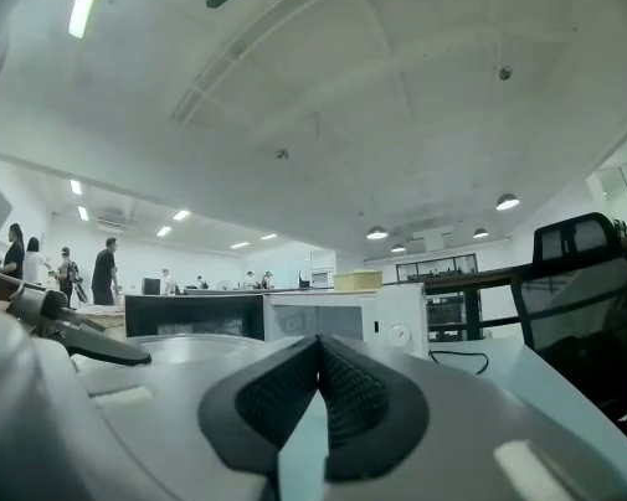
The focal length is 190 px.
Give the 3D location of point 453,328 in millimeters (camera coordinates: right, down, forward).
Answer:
(619, 350, 686)

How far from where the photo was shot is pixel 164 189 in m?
2.169

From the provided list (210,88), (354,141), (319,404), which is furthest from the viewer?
(354,141)

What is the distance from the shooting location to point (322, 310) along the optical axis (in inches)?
28.58

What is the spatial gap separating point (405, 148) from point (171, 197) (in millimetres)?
4011

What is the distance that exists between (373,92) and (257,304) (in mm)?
2998

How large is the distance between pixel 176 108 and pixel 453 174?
5.393 metres

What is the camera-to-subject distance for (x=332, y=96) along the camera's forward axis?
85.15 inches

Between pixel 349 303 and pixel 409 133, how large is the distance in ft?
11.701

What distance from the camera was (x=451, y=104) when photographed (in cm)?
204.1

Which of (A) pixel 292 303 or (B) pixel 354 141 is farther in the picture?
(B) pixel 354 141

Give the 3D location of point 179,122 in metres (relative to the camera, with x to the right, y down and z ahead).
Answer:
(-1.994, -1.873, 2.109)

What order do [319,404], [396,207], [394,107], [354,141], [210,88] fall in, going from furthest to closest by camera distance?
[396,207]
[354,141]
[394,107]
[210,88]
[319,404]

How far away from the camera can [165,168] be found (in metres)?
2.141

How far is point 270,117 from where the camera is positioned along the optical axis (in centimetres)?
245.6

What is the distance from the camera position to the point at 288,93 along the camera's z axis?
210.6 centimetres

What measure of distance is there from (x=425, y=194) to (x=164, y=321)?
540.1cm

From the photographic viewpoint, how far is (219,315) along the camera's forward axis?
1.409 ft

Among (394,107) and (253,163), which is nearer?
(394,107)

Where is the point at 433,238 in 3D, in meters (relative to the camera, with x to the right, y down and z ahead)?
(3.899, -0.366, 5.453)

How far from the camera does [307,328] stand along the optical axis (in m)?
0.695

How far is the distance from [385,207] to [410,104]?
10.011 ft

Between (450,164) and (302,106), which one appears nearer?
(302,106)
